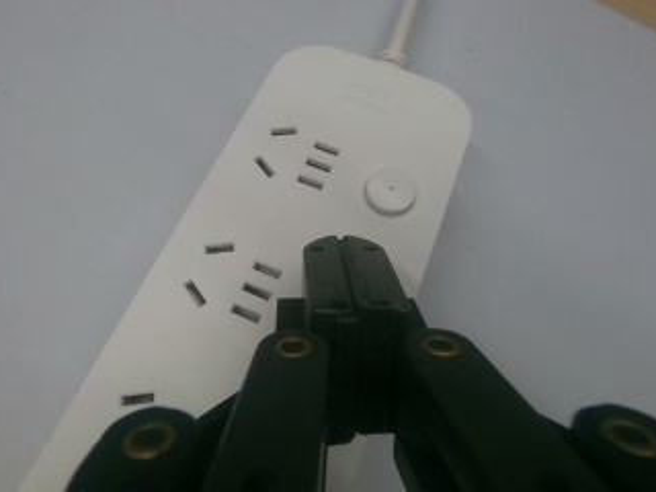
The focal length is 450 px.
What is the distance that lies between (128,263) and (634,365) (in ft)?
0.55

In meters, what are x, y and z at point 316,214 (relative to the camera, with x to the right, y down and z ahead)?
(-0.003, -0.009, 0.124)

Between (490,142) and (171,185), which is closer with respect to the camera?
(171,185)

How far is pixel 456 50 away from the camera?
19.7 cm

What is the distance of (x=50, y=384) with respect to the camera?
0.13 metres

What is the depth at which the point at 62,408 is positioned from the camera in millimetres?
125

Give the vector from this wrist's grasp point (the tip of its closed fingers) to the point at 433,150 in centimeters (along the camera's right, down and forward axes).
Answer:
(3.2, -3.5, 2.4)

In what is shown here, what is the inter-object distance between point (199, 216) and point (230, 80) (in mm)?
85

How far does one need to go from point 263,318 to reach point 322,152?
53mm

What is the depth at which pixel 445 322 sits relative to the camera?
148 millimetres

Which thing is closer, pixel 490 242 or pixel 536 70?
pixel 490 242

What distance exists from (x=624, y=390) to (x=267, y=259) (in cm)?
11.9

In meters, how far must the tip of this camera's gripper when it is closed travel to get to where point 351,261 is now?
0.03

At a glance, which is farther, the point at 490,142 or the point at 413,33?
the point at 413,33

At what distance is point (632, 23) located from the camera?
214mm

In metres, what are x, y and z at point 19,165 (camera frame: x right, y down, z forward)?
(-0.115, -0.030, 0.156)

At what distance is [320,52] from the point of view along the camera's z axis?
0.15 meters

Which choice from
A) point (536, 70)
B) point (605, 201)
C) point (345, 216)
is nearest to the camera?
point (345, 216)

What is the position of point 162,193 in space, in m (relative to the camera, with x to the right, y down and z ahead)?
(-0.060, -0.019, 0.157)

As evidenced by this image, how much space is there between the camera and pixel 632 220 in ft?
0.56

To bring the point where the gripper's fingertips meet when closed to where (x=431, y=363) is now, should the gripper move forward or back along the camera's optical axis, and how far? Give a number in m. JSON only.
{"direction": "back", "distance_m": 0.048}

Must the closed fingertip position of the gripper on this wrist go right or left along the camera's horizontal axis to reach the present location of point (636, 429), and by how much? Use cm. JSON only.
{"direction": "right", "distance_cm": 3.8}

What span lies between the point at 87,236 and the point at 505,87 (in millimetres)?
174

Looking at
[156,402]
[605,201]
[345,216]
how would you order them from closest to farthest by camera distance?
[156,402]
[345,216]
[605,201]

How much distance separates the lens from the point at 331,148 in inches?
5.25

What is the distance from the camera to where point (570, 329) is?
0.15 meters

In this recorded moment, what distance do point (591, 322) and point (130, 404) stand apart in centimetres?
14.3
